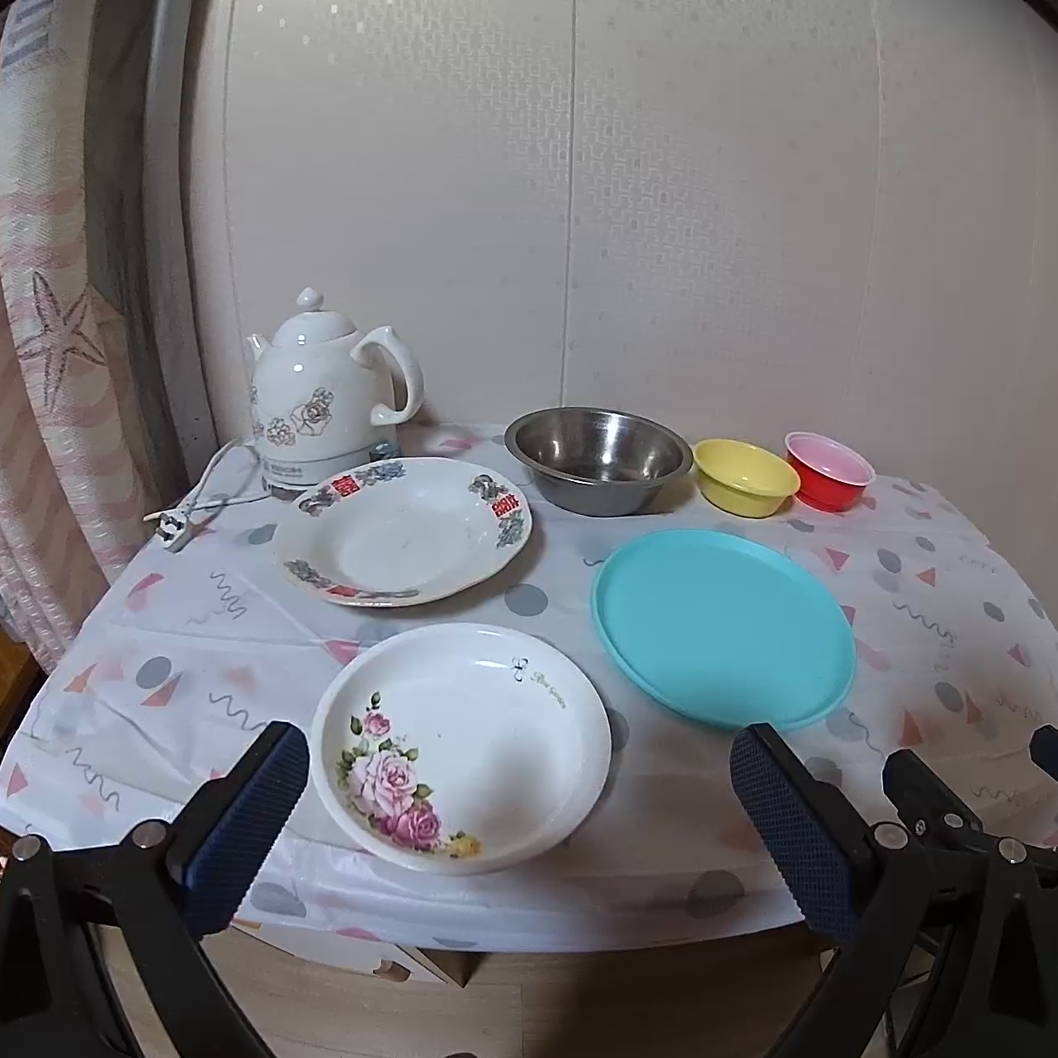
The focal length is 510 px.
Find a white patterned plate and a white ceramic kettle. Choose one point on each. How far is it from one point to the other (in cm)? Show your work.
White patterned plate: at (405, 531), depth: about 42.0 cm
White ceramic kettle: at (323, 385), depth: about 40.6 cm
Gap in the image plane: about 15.3 cm
Depth gap = 42.0 - 40.6 = 1.4 cm
Total distance = sqrt(gap in the image plane^2 + depth gap^2) = sqrt(15.3^2 + 1.4^2) = 15.4 cm
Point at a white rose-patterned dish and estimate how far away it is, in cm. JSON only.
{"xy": [460, 747], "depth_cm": 26.1}
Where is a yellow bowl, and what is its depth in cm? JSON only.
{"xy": [730, 460], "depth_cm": 51.4}
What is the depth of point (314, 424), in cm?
41.9
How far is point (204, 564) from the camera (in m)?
0.379
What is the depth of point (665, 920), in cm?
19.6
